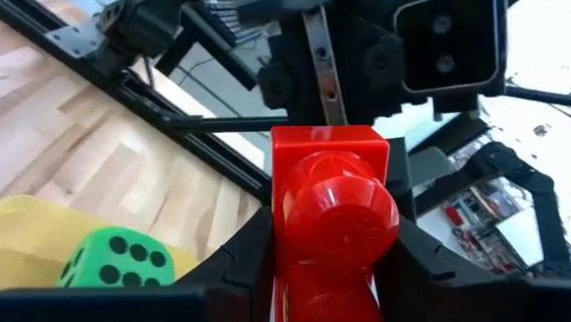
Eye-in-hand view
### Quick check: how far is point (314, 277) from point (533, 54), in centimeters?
403.4 centimeters.

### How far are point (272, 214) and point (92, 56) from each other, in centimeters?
54.0 centimeters.

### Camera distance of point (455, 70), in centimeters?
14.8 centimeters.

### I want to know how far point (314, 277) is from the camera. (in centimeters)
7.9 centimeters.

